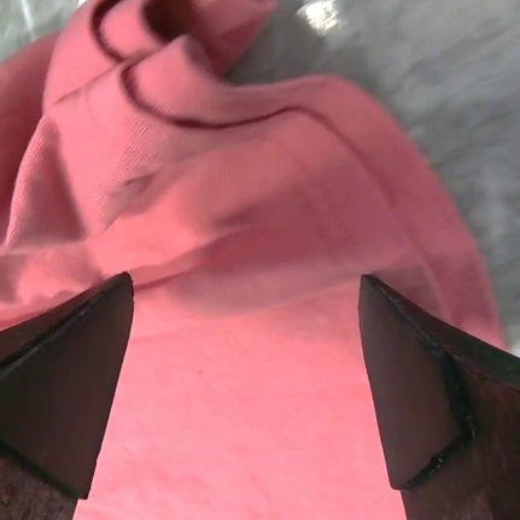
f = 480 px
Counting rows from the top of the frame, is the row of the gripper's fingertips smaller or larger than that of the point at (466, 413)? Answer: Smaller.
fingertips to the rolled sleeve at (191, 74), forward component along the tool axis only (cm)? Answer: About 1.4 cm.
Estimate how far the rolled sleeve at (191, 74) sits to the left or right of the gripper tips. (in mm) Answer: Left 10 mm.
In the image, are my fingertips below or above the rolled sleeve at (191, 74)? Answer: Below.
